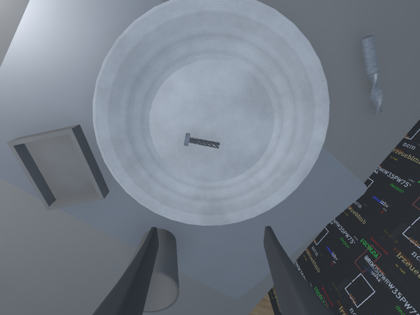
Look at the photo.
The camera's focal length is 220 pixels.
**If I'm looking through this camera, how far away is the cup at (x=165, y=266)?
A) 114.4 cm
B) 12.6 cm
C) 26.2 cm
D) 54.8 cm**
C

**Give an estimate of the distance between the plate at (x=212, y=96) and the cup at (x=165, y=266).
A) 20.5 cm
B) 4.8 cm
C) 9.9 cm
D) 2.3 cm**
A

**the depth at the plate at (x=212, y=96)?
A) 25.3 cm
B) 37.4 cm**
A

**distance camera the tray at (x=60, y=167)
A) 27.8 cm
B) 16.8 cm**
A

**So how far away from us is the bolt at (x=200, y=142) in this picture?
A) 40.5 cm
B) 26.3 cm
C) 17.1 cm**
B

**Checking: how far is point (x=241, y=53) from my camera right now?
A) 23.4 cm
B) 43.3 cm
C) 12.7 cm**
A

